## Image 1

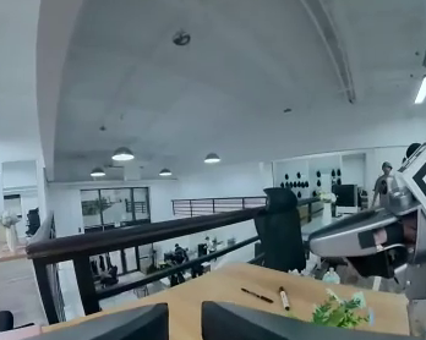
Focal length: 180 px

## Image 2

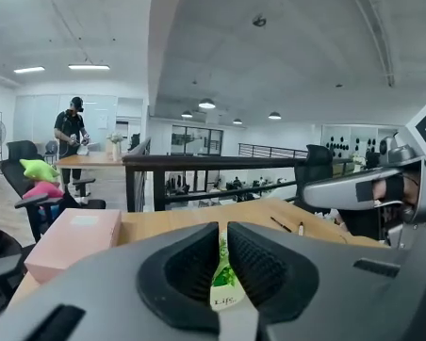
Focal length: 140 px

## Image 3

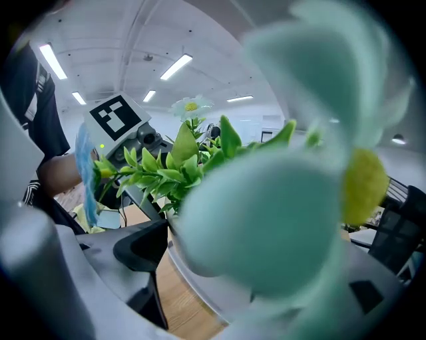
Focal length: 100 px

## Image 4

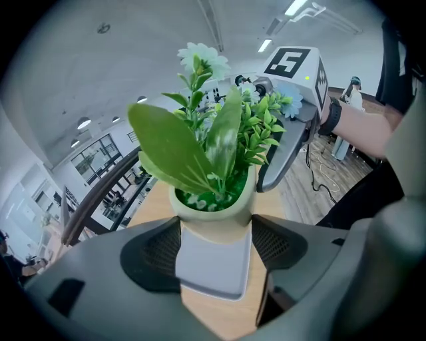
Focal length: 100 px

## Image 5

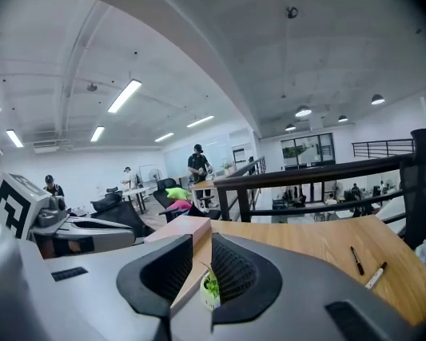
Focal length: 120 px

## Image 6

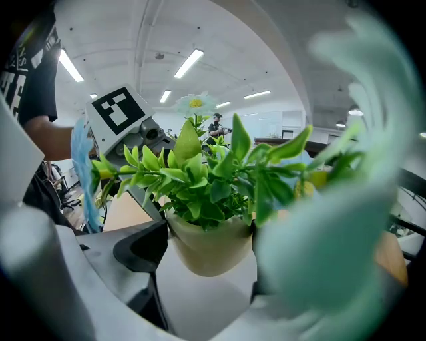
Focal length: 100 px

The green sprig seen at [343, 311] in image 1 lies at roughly 0.25 metres from the camera.
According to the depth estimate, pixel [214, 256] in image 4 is 0.28 metres from the camera.
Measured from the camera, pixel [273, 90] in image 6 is 3.37 metres away.
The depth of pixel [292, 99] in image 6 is 3.06 metres.
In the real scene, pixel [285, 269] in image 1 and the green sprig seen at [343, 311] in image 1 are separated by 1.01 metres, point to point.
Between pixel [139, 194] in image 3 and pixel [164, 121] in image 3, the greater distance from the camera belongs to pixel [164, 121] in image 3.
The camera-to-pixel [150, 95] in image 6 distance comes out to 3.75 metres.
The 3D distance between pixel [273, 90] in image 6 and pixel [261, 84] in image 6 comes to 0.61 metres.
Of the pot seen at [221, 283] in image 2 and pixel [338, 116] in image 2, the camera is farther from pixel [338, 116] in image 2.
